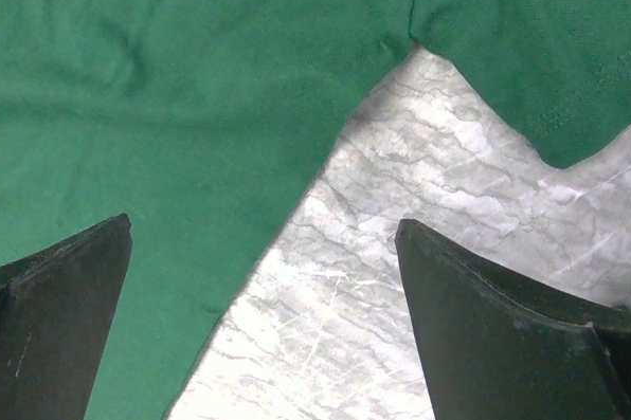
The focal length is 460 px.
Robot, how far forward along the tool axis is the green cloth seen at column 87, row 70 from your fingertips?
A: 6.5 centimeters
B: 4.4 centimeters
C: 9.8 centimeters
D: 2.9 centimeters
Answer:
C: 9.8 centimeters
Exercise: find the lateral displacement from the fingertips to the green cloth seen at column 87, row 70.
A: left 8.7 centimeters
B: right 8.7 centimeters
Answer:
A: left 8.7 centimeters
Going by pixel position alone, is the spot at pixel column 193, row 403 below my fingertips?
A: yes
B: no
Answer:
A: yes
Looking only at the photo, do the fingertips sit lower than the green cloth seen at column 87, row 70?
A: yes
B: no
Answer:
A: yes
